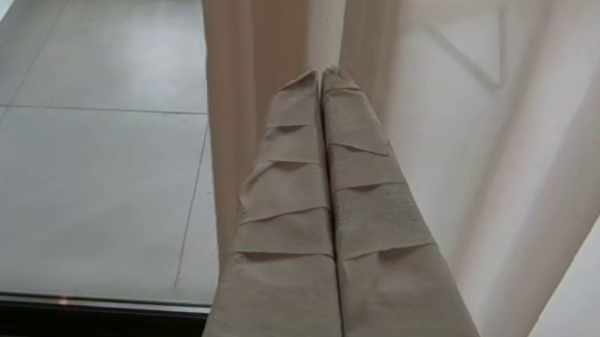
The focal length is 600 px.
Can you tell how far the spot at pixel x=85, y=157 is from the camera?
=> 1.5 meters
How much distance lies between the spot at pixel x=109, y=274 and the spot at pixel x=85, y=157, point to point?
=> 0.4 meters
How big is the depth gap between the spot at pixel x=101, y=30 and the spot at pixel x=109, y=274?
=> 0.5 meters
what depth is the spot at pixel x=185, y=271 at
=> 1.3 meters
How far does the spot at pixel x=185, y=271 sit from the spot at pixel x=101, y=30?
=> 0.9 meters
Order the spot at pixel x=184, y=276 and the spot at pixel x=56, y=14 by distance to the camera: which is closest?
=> The spot at pixel x=184, y=276
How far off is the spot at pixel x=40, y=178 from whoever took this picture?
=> 1.5 meters
